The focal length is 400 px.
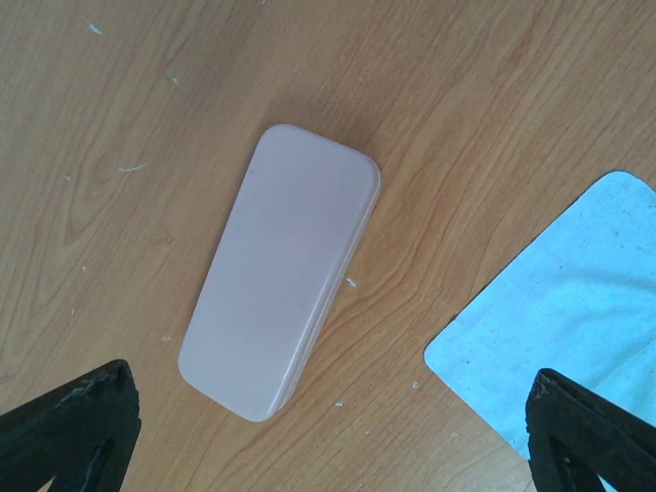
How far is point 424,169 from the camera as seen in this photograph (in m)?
0.223

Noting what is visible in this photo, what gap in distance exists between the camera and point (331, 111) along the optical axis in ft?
0.778

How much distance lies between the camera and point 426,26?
0.721 feet

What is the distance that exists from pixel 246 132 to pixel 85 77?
0.141 metres

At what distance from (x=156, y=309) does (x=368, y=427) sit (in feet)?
0.534

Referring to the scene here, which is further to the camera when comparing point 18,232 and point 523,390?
point 18,232

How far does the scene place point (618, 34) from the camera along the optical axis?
0.636ft

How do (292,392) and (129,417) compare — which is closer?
(129,417)

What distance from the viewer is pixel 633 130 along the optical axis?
193 mm

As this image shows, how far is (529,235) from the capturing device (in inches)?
8.21

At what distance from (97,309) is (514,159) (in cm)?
29.6

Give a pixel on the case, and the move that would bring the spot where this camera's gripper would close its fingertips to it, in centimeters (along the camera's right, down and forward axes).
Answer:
(282,267), offset (-2.6, -2.0, 12.2)

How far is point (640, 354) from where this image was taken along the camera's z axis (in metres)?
0.195

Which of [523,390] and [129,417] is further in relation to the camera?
[523,390]

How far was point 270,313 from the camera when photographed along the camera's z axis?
22.0 centimetres

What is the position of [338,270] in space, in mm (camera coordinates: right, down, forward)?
(6, 14, 213)

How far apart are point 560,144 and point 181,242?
233 millimetres

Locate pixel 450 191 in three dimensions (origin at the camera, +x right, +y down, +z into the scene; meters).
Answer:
(0.067, -0.029, 0.219)
